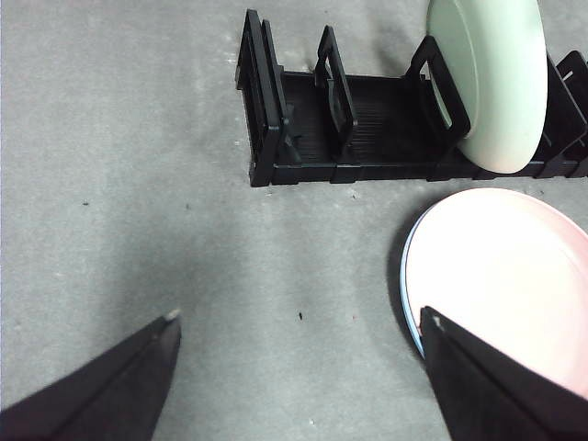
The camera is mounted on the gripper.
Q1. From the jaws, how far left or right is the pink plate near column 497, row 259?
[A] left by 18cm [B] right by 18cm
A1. B

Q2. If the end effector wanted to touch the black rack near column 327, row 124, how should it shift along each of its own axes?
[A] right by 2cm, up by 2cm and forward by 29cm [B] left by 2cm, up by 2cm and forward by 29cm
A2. A

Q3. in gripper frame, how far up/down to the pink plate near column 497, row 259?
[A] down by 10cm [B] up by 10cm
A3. A

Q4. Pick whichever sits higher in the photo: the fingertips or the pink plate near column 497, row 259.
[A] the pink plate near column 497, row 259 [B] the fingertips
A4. A

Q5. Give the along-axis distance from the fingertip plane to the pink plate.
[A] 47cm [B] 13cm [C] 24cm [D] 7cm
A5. C

